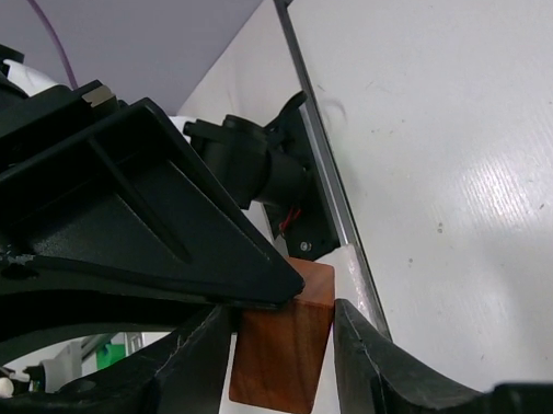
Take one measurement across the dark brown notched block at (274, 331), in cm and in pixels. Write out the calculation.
Physical size ≈ 2.8 cm
Edge pixels: (241, 324), (325, 343)
Size in the image = √((325 - 241)² + (343 - 324)²) = 86 px
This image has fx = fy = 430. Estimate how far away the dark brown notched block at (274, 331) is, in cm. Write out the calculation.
Depth = focal length · physical size / size in the image = 430 · 2.8 / 86 = 14.0 cm
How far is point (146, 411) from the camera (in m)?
0.068
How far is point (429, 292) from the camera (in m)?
0.381
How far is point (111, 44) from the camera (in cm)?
62.9
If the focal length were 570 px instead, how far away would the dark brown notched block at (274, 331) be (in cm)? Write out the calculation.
Depth = focal length · physical size / size in the image = 570 · 2.8 / 86 = 18.6 cm
